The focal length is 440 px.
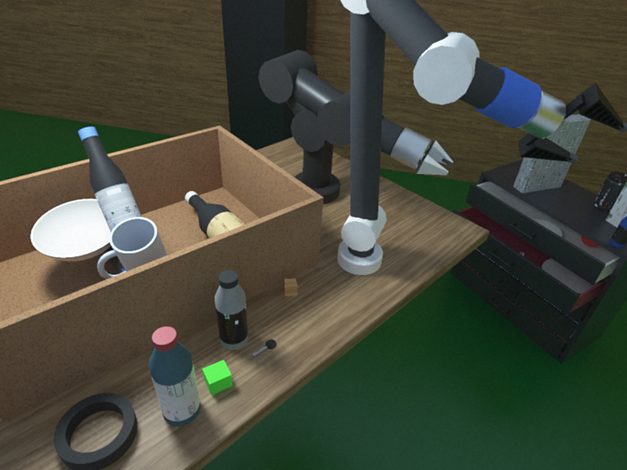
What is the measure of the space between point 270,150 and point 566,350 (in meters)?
1.469

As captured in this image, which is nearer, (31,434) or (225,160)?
(31,434)

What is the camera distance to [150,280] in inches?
27.30

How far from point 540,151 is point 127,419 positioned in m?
0.731

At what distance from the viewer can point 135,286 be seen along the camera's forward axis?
68.1cm

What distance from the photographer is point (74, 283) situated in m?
0.880

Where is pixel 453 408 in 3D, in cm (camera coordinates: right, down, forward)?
(53.2, 66.1, 169.3)

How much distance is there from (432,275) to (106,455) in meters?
0.673

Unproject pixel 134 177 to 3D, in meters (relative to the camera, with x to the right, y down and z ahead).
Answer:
(-0.407, -0.131, 1.012)

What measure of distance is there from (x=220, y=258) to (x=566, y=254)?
54.25 inches

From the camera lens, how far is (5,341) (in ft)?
1.933

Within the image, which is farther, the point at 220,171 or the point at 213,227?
the point at 220,171

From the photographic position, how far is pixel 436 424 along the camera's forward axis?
1636 mm

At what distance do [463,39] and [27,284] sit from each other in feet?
2.893

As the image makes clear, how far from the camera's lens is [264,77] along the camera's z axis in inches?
40.61

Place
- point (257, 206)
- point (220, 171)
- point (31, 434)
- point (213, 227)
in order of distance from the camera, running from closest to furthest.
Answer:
point (31, 434) → point (213, 227) → point (257, 206) → point (220, 171)

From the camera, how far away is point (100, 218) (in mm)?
909

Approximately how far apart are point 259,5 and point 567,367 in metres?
2.365

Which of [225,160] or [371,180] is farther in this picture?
[225,160]

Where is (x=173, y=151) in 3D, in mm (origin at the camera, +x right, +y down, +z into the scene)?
(-328, -196, 1042)

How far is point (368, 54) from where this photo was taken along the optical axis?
2.290 feet

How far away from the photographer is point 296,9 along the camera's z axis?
2.396 metres

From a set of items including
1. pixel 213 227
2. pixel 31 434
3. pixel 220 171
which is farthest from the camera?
pixel 220 171
